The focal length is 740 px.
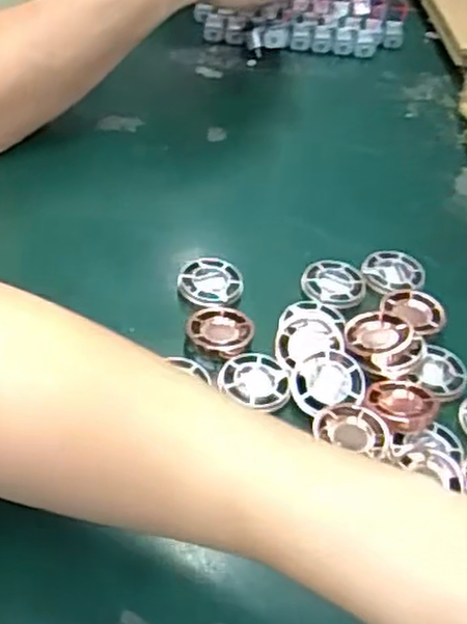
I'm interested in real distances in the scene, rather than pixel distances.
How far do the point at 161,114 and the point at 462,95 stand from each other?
0.868 ft

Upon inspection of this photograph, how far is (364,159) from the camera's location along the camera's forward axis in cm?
60.2

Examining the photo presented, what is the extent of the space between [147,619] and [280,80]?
0.506 meters

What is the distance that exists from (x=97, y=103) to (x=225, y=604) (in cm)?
42.8

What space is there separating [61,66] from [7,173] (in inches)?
3.28

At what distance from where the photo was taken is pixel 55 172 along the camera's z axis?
1.802 feet

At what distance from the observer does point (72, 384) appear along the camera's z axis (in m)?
0.263

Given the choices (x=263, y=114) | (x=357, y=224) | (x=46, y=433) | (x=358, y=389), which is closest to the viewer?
(x=46, y=433)

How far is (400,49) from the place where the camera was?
2.433ft

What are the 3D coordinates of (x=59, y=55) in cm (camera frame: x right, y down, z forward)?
(-12.2, -17.7, 53.0)

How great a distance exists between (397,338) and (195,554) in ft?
0.575

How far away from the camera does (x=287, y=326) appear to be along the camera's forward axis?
434 mm

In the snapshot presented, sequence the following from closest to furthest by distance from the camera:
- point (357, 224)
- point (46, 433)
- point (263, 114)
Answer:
point (46, 433) < point (357, 224) < point (263, 114)

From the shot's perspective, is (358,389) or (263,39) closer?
(358,389)

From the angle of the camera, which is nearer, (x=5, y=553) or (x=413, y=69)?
(x=5, y=553)

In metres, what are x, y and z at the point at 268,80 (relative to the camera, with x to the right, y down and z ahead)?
(0.029, -0.201, 0.678)

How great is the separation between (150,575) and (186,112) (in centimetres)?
41.7

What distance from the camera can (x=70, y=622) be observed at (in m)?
0.301

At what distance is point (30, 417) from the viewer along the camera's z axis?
0.876 feet

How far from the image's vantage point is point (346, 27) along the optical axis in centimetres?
73.6

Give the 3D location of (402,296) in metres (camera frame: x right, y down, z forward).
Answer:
(0.105, -0.009, 0.472)

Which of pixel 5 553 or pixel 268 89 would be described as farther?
pixel 268 89

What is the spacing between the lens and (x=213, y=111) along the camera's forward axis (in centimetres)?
63.2
